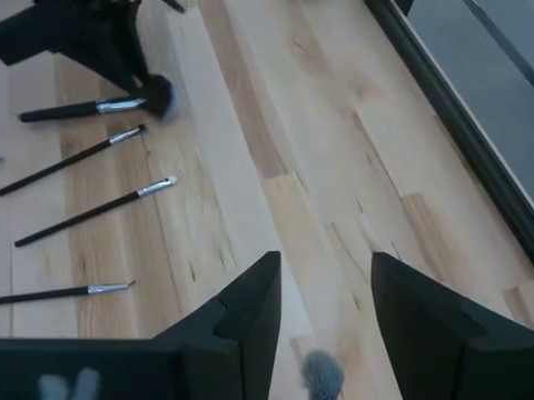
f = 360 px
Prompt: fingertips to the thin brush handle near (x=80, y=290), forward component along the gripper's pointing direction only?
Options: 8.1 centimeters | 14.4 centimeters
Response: 14.4 centimeters

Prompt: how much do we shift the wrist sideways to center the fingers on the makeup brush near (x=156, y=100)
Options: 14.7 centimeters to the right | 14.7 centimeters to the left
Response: 14.7 centimeters to the left

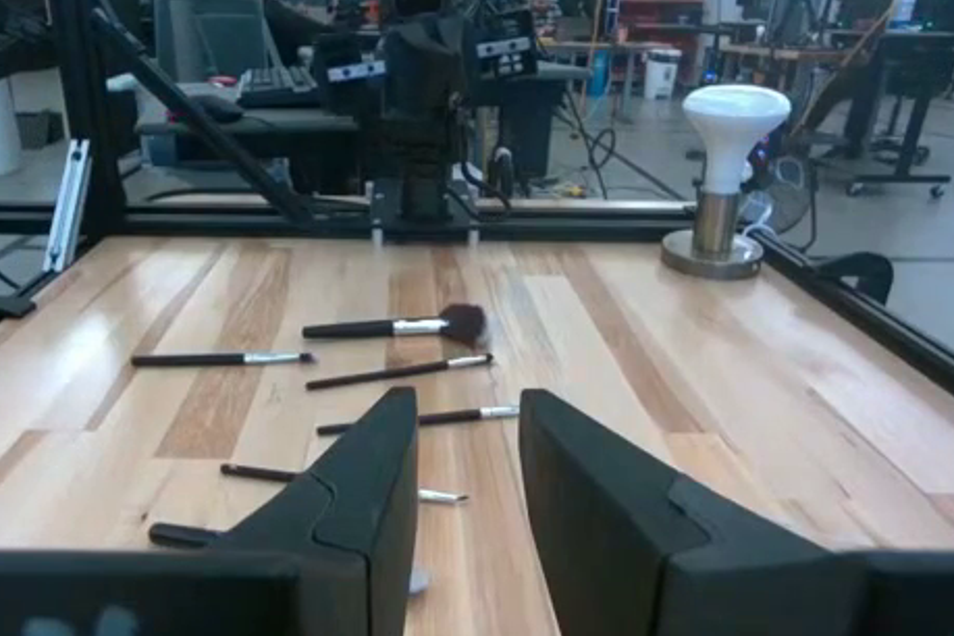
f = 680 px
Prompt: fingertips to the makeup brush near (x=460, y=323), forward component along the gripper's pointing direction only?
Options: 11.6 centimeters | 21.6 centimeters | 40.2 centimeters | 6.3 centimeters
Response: 40.2 centimeters

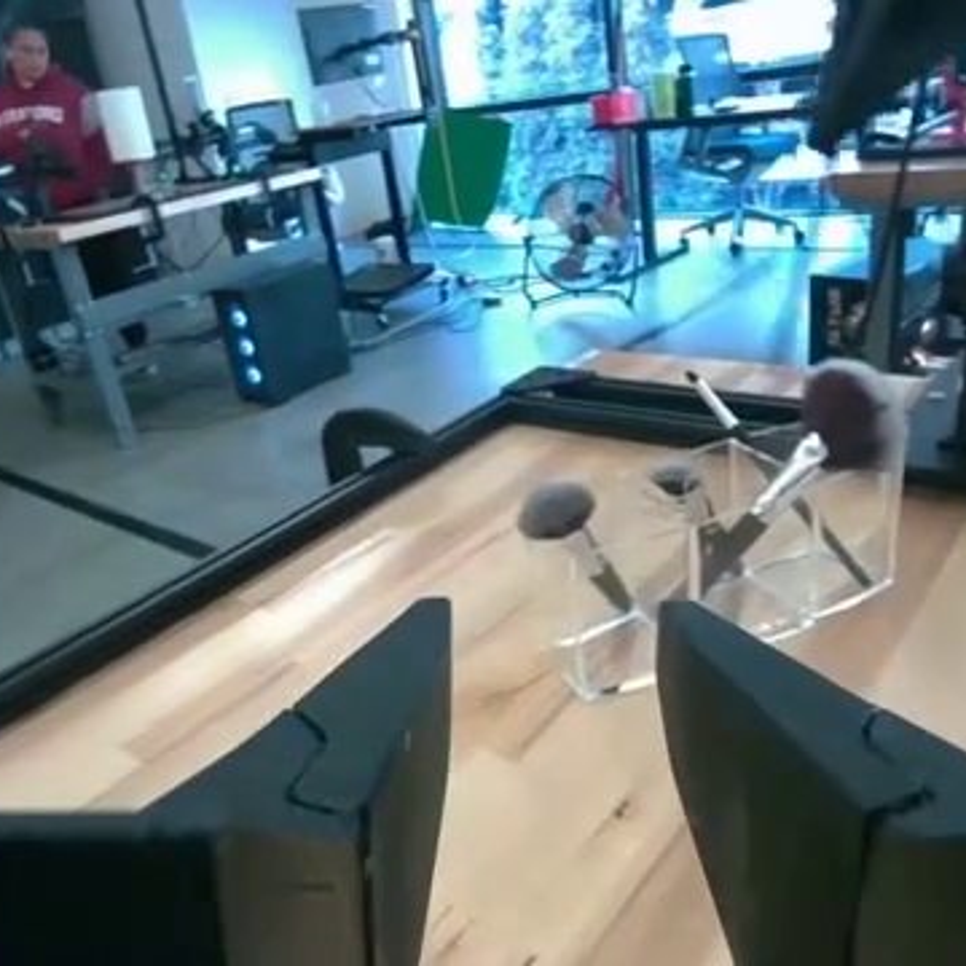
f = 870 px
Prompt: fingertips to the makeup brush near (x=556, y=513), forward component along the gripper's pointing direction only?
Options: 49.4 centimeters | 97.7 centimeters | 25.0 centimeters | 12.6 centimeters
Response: 25.0 centimeters

